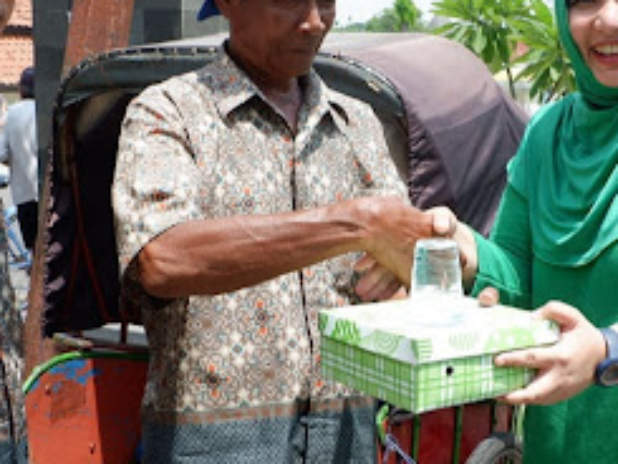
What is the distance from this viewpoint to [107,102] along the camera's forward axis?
310 centimetres

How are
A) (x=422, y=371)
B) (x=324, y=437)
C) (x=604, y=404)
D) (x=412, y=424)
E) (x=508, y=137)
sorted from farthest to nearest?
(x=508, y=137) > (x=412, y=424) > (x=324, y=437) > (x=604, y=404) > (x=422, y=371)

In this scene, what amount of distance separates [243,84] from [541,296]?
0.73m

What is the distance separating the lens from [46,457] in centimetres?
327

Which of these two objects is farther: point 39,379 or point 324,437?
point 39,379

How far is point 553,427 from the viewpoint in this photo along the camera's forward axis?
2.03 meters

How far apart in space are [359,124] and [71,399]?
4.67 ft

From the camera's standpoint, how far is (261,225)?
6.49 ft

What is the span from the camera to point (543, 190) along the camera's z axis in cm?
208

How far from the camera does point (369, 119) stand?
251 cm

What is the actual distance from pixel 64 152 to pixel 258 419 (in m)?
1.25

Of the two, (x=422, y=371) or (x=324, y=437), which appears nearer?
(x=422, y=371)

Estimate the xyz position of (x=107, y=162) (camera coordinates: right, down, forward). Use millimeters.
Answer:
(-590, -204, 3257)

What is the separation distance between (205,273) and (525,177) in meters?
0.68

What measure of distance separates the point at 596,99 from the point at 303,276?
692mm

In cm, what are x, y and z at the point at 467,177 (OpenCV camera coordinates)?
(47, -16, 320)

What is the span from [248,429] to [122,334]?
1451 millimetres

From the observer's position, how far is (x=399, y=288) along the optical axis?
2.30m

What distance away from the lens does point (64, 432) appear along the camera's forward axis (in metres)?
3.33

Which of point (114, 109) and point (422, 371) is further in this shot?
point (114, 109)

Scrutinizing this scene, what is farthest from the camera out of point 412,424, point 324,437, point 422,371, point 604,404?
point 412,424

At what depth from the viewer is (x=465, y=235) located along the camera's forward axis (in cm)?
220

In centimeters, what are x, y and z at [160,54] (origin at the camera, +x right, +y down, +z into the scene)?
(-40, -48, 296)
